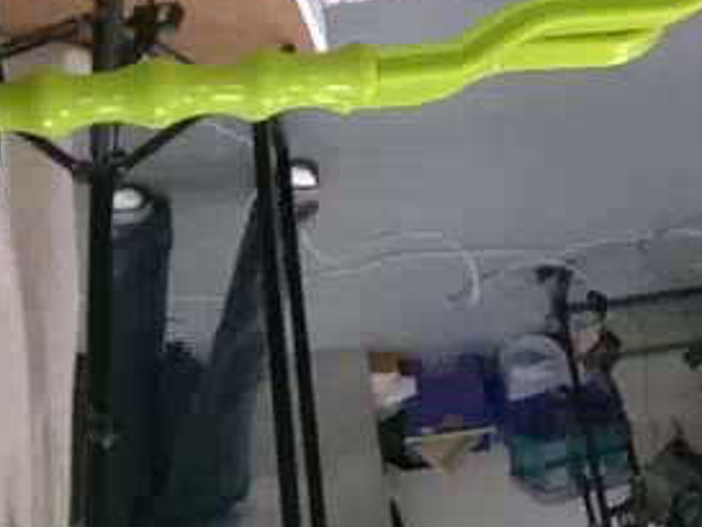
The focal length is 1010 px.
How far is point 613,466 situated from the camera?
3.258 metres

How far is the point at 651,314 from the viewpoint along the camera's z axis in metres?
3.324

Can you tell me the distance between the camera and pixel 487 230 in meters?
2.736

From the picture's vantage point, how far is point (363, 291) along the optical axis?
302.7cm

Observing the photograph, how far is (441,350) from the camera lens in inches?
140.33

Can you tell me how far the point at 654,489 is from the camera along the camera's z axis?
2913 mm

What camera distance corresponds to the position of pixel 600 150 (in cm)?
240.5

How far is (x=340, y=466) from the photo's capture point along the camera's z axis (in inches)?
134.94

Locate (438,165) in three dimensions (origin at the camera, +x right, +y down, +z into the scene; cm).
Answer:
(20.6, -23.3, 238.9)

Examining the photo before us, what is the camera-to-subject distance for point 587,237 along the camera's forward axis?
2851 mm
